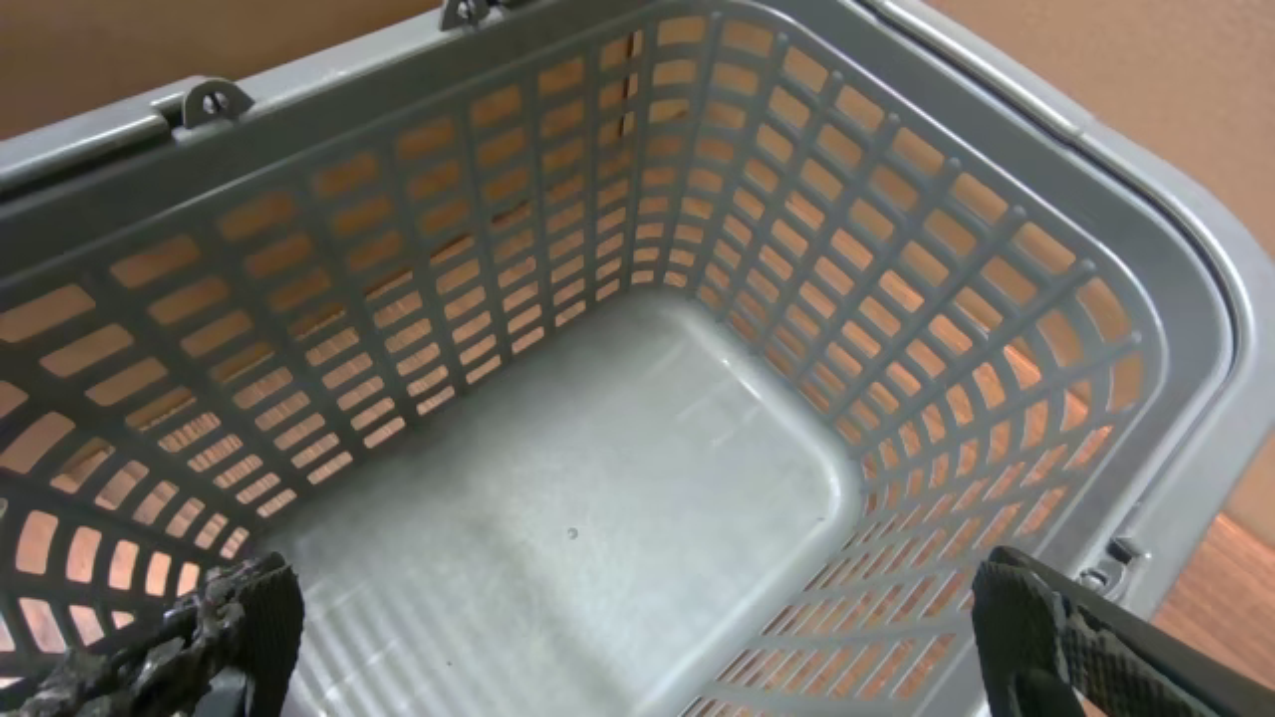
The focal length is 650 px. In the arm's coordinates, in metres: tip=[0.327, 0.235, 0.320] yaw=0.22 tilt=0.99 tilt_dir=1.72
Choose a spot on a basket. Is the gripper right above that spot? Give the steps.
Basket: at (1126, 299)
Spot straight below the gripper: (580, 700)
Error right in the picture ≈ 0.194 m
Error up in the picture ≈ 0.125 m
Picture right, in the arm's axes = (cos(yaw), sin(yaw)) = (cos(0.22), sin(0.22)) = (0.976, 0.218)
Picture up, in the arm's axes = (-sin(yaw), cos(yaw)) = (-0.218, 0.976)
Move = error right × picture right + error up × picture up = 0.194 × (0.976, 0.218) + 0.125 × (-0.218, 0.976) = (0.162, 0.164) m
New position = tip + move = (0.327, 0.235) + (0.162, 0.164) = (0.489, 0.399) m
Distance to move = √(0.162² + 0.164²) = 0.231 m
Lined up (within 0.02 m)? 0.231 ≥ 0.02, so no
